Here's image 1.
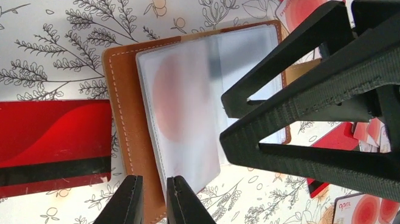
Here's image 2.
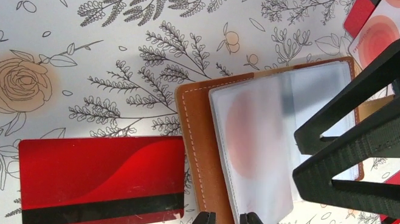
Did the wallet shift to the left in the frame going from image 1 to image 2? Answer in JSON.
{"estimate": "no"}

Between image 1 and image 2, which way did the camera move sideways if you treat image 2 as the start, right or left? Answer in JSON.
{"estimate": "right"}

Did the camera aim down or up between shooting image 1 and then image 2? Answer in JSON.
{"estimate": "up"}

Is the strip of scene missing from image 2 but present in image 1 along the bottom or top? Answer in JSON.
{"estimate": "bottom"}

